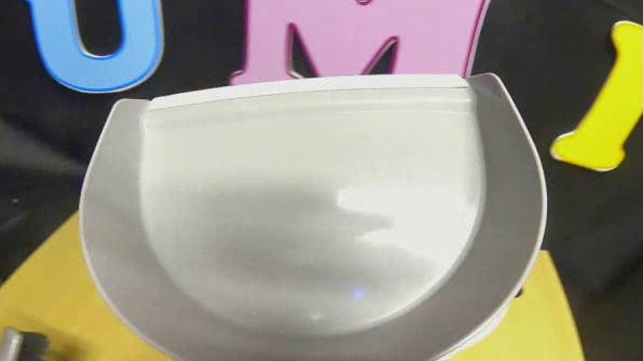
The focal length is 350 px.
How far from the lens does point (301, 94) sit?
16.8cm

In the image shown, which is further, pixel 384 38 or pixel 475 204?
pixel 384 38

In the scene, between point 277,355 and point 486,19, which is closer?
point 277,355

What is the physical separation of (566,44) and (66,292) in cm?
89.6

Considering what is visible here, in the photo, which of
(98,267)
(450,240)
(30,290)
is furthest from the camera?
(30,290)

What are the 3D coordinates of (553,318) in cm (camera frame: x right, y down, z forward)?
(40.7, 26.1, 45.2)

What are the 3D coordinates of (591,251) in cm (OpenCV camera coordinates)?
(55.6, 15.4, 53.3)

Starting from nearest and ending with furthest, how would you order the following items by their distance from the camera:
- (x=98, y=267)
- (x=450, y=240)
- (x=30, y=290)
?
(x=98, y=267), (x=450, y=240), (x=30, y=290)

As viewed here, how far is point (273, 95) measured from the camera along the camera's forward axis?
0.555 feet

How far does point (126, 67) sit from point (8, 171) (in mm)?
584

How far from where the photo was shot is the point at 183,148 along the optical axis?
0.170m

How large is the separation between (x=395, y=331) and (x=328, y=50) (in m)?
0.398

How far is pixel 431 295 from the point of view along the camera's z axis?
0.133 m

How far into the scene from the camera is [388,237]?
0.485 feet

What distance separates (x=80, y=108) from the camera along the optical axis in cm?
55.5

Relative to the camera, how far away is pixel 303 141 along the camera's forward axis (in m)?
0.165

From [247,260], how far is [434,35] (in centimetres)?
37.7

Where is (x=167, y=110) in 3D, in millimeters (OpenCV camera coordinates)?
(-84, -45, 174)

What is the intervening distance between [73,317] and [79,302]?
0.038m

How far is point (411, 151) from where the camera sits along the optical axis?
0.522 ft

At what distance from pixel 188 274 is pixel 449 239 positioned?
12.1 centimetres

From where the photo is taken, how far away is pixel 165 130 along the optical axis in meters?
0.173

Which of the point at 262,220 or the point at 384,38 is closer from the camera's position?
the point at 262,220
